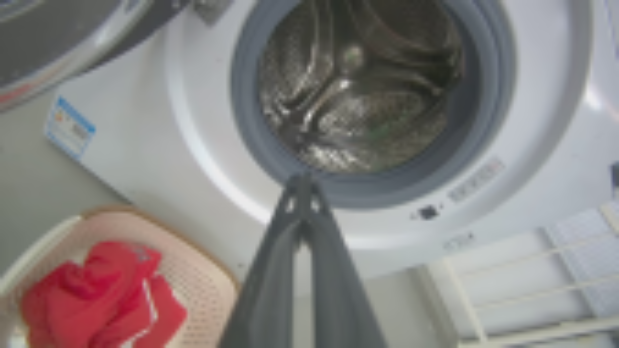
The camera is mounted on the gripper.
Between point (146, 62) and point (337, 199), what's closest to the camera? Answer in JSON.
{"answer": "point (146, 62)"}
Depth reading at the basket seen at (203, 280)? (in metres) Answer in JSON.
{"answer_m": 0.446}
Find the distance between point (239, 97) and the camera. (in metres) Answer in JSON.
{"answer_m": 0.326}
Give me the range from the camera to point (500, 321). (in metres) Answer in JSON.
{"answer_m": 1.644}
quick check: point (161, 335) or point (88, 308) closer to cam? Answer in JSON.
{"answer": "point (88, 308)"}
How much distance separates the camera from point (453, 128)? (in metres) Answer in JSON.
{"answer_m": 0.347}
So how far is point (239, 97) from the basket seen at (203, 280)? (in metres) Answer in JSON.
{"answer_m": 0.346}
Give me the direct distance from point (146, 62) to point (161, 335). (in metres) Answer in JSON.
{"answer_m": 0.440}
